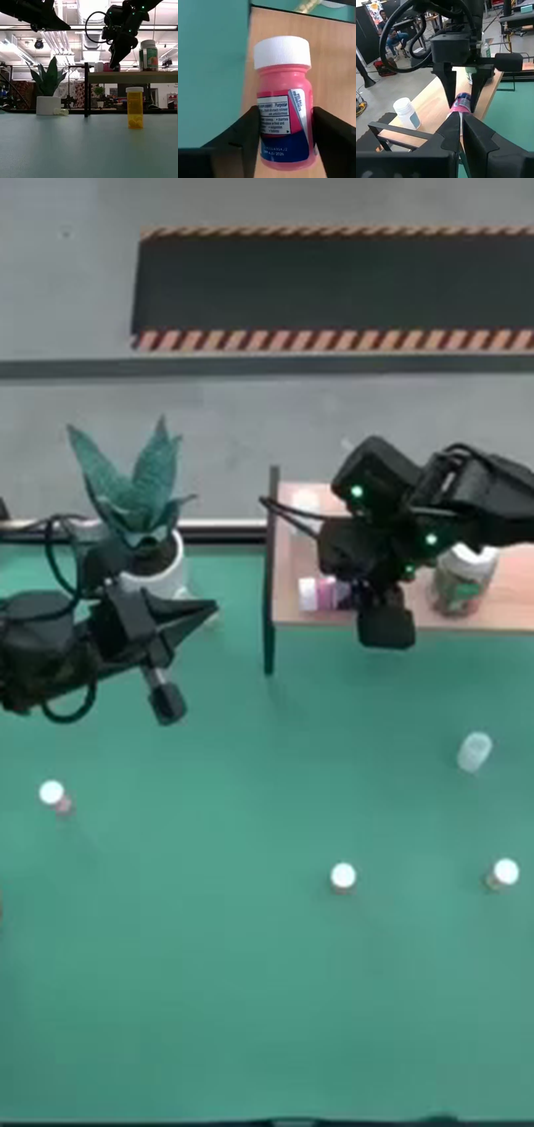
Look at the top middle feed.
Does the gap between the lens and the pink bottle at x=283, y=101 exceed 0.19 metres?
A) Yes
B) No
B

